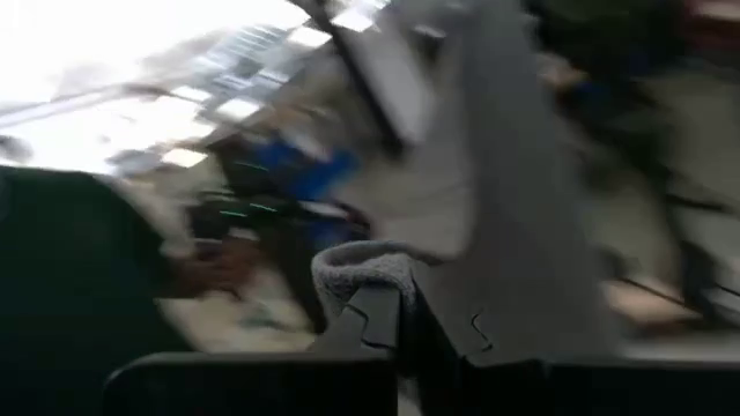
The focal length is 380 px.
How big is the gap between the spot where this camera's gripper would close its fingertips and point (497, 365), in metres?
0.059

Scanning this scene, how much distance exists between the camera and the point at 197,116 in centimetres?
319.6

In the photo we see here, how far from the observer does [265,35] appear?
10.540 feet

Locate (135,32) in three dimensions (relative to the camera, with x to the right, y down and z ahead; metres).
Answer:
(-1.876, -1.412, 2.956)

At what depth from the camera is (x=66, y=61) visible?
286.2 centimetres

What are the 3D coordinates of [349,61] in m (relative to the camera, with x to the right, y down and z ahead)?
(-0.037, -0.262, 0.662)

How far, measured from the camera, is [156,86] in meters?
3.094

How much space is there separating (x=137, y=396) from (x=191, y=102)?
3612 millimetres

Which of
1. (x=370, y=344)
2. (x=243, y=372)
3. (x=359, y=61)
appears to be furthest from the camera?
(x=359, y=61)

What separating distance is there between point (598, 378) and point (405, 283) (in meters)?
0.055

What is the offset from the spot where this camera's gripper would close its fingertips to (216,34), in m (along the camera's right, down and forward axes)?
(-1.305, -1.496, 3.013)

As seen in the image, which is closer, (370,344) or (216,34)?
(370,344)

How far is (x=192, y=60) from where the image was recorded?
3.124m

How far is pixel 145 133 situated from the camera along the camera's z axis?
10.304ft

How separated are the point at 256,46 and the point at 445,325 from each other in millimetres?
3593

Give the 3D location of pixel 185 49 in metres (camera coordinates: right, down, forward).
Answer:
(-1.544, -1.339, 3.094)

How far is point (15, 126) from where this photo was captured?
2.960m

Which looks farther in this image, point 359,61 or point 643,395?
point 359,61

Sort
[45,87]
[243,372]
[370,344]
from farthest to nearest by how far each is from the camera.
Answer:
[45,87], [370,344], [243,372]

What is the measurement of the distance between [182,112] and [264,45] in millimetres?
908

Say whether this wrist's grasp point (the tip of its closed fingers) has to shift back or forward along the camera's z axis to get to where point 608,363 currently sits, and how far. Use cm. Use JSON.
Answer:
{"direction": "back", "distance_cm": 7.3}

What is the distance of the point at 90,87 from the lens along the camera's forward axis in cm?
296.4

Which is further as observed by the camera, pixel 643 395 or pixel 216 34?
pixel 216 34

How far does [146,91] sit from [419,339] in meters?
3.688

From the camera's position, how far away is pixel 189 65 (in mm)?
3124

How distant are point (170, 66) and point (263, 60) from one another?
753 mm
